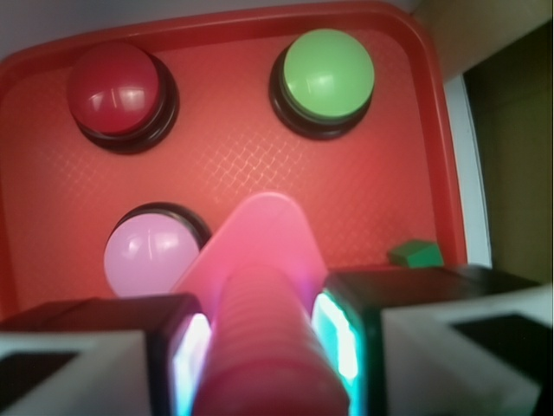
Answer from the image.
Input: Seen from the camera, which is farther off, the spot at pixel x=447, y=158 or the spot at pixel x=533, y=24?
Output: the spot at pixel x=447, y=158
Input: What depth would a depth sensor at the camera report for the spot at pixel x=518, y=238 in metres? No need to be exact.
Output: ~0.24 m
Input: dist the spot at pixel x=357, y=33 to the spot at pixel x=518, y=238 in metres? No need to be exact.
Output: ~0.24 m
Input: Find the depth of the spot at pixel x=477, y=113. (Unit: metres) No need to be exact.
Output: ~0.26 m
